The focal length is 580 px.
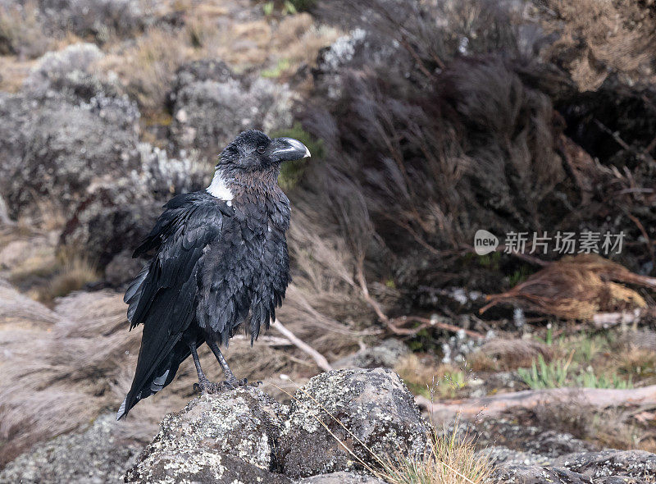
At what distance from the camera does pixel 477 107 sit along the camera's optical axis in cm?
504

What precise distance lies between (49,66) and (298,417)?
9.25 metres

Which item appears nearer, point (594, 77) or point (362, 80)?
point (594, 77)

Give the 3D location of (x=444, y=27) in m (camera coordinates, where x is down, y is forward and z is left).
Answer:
(-2.39, 6.42, -1.29)

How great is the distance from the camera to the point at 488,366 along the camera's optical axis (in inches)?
165

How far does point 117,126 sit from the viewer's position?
7887 millimetres

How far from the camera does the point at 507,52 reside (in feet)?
18.3

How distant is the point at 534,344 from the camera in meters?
4.07

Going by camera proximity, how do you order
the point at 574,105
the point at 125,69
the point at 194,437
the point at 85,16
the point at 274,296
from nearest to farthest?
1. the point at 194,437
2. the point at 274,296
3. the point at 574,105
4. the point at 125,69
5. the point at 85,16

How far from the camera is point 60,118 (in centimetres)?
791

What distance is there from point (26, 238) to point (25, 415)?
13.1 feet

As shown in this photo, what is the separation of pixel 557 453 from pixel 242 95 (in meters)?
6.55

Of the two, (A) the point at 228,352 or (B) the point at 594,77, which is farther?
(B) the point at 594,77

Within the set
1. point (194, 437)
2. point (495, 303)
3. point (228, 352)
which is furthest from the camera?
point (495, 303)

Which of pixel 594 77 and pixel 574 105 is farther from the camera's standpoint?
pixel 574 105

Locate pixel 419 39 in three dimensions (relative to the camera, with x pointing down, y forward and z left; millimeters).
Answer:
(-2177, 6195, -985)

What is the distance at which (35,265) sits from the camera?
6527 millimetres

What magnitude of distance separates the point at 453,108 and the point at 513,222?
1220 millimetres

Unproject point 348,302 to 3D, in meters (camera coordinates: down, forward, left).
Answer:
(0.45, 4.34, -0.15)

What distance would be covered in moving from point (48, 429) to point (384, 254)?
273 centimetres

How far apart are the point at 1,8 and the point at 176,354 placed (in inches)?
511

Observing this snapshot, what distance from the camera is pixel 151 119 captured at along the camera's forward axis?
341 inches

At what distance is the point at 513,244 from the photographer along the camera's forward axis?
469 cm
